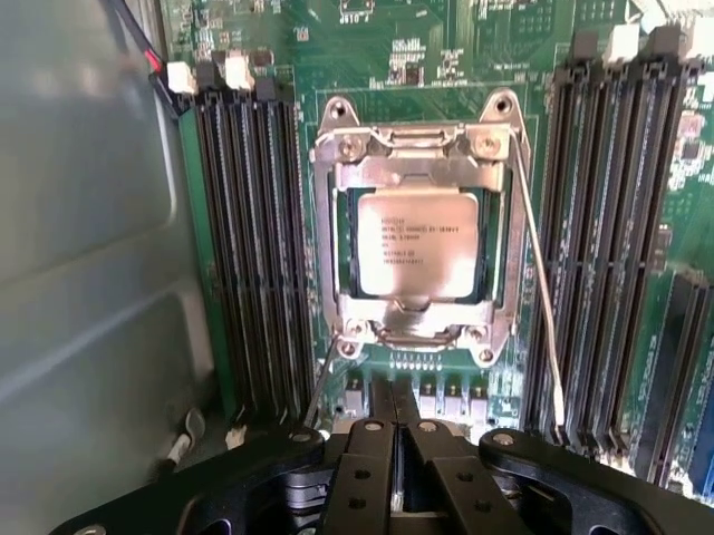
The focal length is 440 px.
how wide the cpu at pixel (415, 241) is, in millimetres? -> around 43 millimetres
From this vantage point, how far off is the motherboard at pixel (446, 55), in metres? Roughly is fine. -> around 0.14 metres
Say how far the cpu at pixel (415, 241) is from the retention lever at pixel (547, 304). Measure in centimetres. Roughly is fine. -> around 5 centimetres
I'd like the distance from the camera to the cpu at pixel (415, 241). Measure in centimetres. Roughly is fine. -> around 16 centimetres
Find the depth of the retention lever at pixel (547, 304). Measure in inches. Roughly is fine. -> around 6 inches
